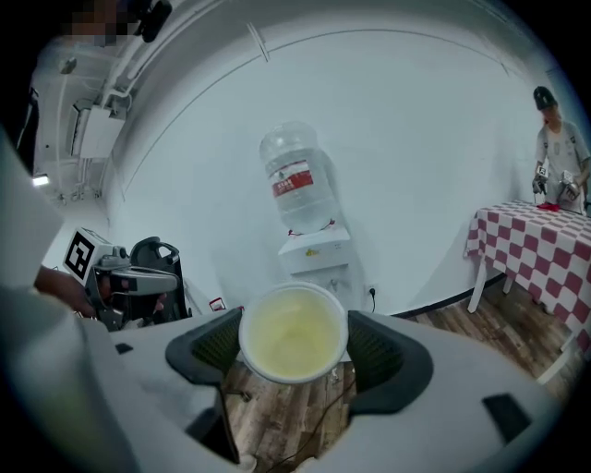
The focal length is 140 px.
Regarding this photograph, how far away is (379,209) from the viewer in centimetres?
65.9

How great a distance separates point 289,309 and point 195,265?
136.9 cm

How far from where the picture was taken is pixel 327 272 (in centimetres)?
54.5

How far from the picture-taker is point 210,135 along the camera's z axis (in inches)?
28.51

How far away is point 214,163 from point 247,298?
1.038m

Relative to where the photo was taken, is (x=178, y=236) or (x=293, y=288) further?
(x=178, y=236)

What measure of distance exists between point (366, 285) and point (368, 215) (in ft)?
1.448

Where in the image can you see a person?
[556, 149]

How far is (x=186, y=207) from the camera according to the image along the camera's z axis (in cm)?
93.9

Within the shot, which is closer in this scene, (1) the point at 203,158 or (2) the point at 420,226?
(2) the point at 420,226

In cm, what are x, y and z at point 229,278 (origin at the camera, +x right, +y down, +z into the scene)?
(-53.0, 31.8, 103.2)

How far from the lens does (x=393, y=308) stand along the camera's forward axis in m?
0.807

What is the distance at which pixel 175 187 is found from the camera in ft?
2.994

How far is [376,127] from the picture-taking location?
53.8cm

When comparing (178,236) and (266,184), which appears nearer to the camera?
(266,184)

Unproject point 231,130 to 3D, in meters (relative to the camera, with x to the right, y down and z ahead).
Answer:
(-0.399, -0.669, 0.691)

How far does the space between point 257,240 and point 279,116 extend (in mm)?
744

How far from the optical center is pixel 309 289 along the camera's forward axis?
96 millimetres
